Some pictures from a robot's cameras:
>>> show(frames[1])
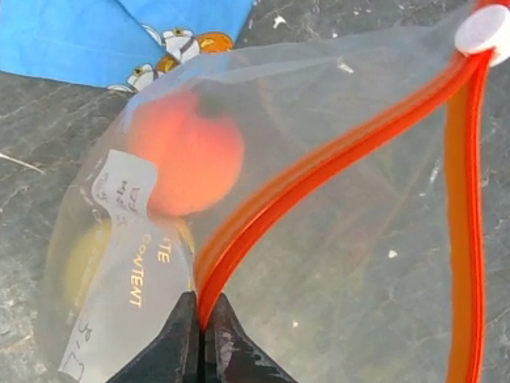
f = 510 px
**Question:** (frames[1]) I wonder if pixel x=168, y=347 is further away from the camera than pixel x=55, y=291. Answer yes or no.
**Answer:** No

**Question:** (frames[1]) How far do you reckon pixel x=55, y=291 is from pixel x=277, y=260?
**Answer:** 0.165m

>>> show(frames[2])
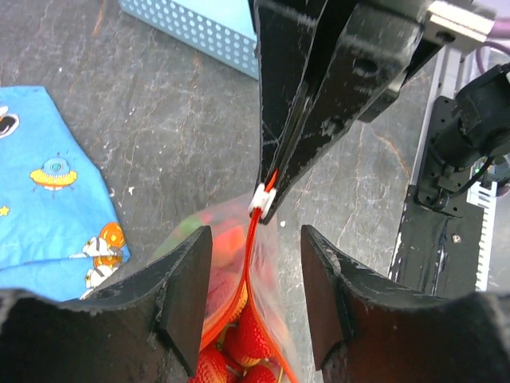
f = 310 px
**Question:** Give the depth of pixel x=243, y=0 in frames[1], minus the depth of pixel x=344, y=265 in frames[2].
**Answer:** 0.288m

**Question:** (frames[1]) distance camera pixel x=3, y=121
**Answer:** 0.345m

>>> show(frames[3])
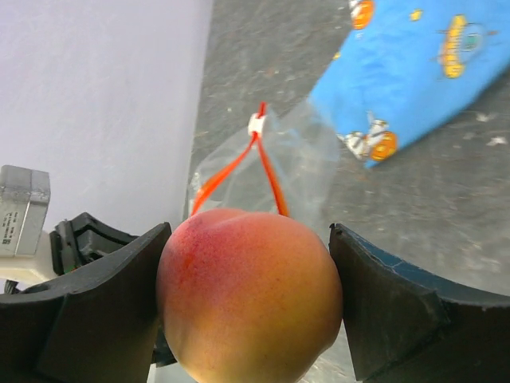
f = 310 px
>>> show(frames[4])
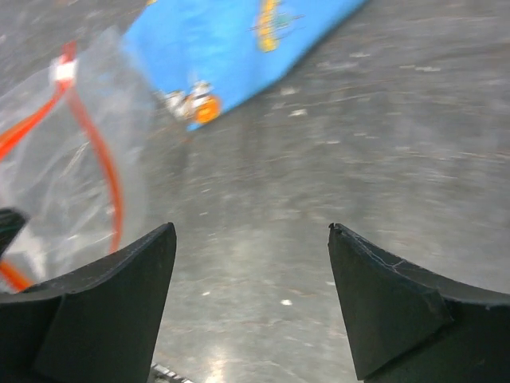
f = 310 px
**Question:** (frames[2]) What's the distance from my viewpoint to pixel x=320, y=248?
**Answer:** 0.110m

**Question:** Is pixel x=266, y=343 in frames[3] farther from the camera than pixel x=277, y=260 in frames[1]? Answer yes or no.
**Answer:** No

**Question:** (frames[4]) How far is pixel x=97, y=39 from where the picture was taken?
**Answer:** 0.388m

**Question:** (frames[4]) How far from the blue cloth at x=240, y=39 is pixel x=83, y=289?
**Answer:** 0.305m

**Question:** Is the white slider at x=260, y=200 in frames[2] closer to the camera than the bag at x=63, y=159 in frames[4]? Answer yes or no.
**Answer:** Yes

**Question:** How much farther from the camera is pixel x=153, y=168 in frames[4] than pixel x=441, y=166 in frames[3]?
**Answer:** 0.085m

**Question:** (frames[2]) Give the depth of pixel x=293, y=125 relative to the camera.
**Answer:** 0.134m

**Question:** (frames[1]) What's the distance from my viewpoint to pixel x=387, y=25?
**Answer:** 0.430m

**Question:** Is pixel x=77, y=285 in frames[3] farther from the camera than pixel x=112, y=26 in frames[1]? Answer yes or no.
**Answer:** No

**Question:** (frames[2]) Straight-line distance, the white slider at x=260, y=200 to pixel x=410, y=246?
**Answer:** 0.329m

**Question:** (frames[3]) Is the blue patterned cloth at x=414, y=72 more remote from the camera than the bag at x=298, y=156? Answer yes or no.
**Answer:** No

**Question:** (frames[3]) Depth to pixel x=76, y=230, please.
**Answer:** 0.217m

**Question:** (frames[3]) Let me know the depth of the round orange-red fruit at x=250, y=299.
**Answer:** 0.096m

